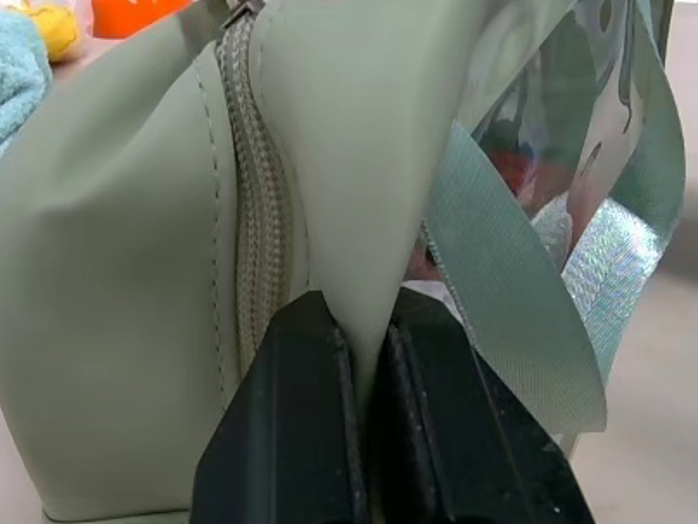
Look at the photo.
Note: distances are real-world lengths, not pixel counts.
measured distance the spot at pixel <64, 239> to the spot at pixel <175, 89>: 29 mm
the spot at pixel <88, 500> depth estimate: 123 mm
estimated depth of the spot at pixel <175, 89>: 104 mm
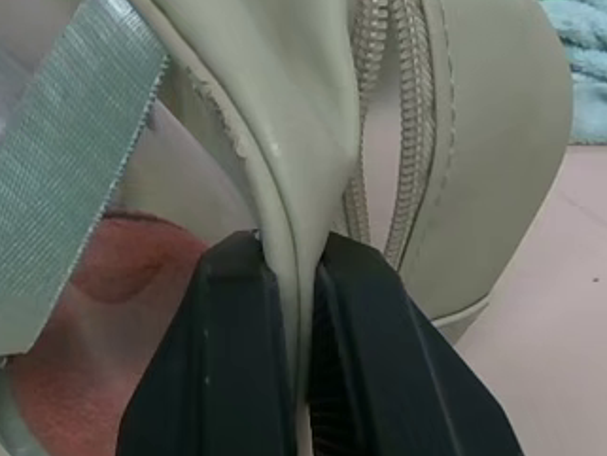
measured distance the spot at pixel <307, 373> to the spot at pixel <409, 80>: 46 mm
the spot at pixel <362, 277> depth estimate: 81 mm
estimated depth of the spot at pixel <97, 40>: 96 mm
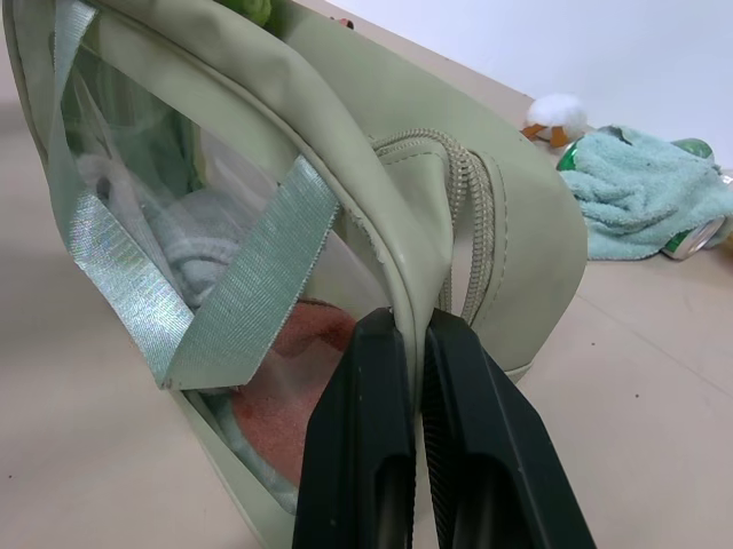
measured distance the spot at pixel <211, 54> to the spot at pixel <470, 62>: 703 mm
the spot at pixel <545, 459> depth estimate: 61 mm
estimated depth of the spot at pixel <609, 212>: 369 mm
